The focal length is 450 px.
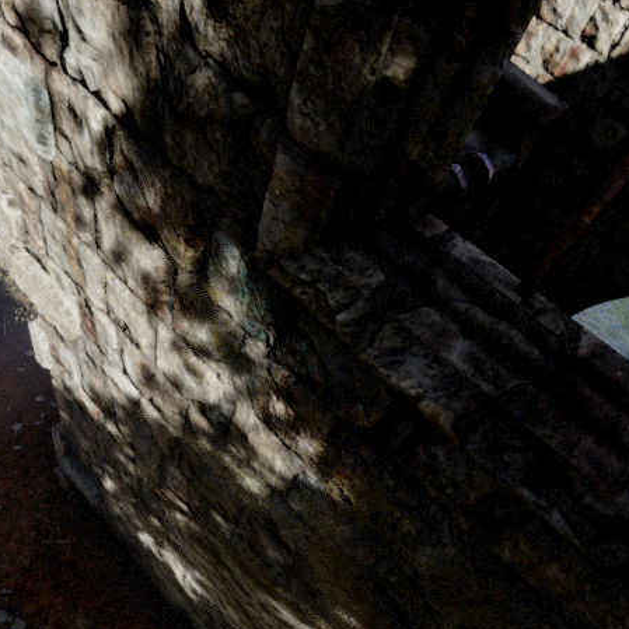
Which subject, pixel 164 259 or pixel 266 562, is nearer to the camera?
pixel 164 259

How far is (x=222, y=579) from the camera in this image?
341 cm

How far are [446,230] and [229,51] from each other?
77cm

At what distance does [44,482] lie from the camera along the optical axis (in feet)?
19.7

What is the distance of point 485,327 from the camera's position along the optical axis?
119 cm

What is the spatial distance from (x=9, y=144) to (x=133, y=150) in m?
1.20

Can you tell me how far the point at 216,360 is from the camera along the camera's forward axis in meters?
2.04

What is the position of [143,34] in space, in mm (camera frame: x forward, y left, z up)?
(1471, 516, 860)

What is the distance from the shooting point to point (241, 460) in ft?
7.59

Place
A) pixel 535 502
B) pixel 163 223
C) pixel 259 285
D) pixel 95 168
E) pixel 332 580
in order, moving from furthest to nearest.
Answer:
pixel 332 580, pixel 95 168, pixel 163 223, pixel 259 285, pixel 535 502

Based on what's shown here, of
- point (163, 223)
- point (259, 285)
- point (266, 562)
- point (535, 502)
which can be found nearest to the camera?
point (535, 502)

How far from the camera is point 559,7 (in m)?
5.06

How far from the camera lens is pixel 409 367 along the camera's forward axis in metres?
1.23

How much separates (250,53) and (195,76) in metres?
0.25

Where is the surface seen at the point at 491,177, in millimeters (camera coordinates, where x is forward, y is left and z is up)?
(4086, -1655, 1270)

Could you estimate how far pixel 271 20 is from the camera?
1139 mm

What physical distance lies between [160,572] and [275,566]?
2.75 m

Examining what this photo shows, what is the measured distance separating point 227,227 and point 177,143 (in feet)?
1.05

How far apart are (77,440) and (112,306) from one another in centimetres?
265

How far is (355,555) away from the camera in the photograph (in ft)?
6.45

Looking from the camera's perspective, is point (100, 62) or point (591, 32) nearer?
point (100, 62)

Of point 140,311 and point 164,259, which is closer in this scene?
point 164,259

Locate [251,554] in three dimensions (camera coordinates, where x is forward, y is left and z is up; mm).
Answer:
(2771, 379, -1492)
